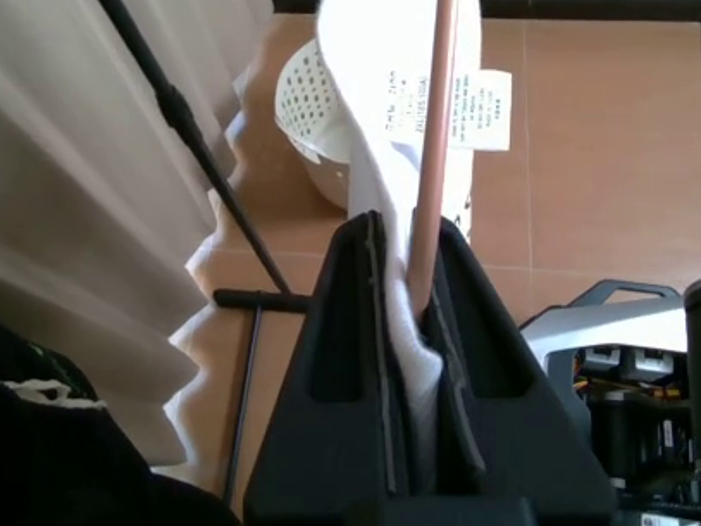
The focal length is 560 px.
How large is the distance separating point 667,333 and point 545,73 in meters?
0.877

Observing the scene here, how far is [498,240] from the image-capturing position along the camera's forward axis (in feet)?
4.685

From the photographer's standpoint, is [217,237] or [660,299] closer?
[660,299]

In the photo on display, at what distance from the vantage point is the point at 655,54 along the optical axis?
154.9 centimetres

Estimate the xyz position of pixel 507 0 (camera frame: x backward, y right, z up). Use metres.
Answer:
(-1.599, 0.455, 0.762)

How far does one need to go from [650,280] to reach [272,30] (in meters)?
1.316

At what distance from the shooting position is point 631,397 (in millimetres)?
1027

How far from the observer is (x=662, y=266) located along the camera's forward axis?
133.1 centimetres

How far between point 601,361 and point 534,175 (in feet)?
1.885

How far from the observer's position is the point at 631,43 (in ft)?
5.162

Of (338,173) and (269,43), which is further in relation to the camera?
(269,43)

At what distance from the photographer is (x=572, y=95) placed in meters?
1.545

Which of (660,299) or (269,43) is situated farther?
(269,43)

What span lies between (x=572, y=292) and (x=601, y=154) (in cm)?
40.2

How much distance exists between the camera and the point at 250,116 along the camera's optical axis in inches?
64.97

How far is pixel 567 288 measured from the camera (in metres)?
1.353

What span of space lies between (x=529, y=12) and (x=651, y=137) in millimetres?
512

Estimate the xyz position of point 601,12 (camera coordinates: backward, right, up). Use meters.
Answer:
(-1.586, 0.727, 0.723)

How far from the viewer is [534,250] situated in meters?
1.404

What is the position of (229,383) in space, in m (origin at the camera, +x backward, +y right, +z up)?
(-1.343, -0.290, -0.290)

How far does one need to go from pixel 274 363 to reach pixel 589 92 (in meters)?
1.131
